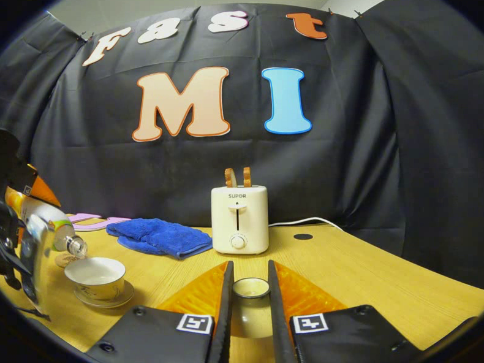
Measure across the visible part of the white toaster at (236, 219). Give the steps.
Actual size ≈ 13.2 cm
Edges: (211, 220), (267, 219)
Apparent size = √((267 − 211)² + (220 − 219)²) = 56 px
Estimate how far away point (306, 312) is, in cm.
7.6
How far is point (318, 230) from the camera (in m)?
0.620
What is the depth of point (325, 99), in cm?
65.6
